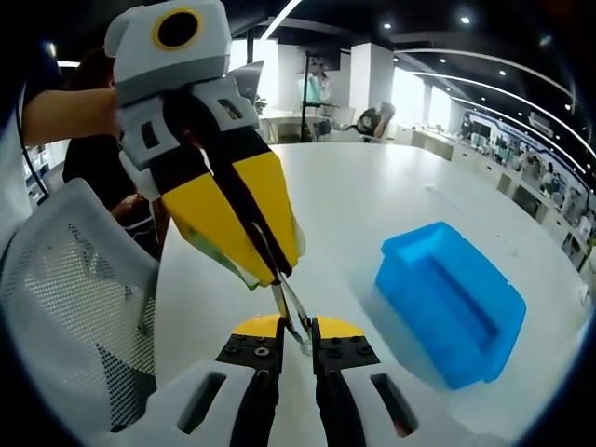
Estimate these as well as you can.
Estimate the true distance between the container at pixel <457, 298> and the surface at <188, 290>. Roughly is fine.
approximately 305 mm
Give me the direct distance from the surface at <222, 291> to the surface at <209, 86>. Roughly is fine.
approximately 180 mm
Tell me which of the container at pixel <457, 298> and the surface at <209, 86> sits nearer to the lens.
the surface at <209, 86>
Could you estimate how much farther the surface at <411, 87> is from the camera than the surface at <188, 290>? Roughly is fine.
approximately 2967 mm
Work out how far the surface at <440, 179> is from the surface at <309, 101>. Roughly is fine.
approximately 1547 mm
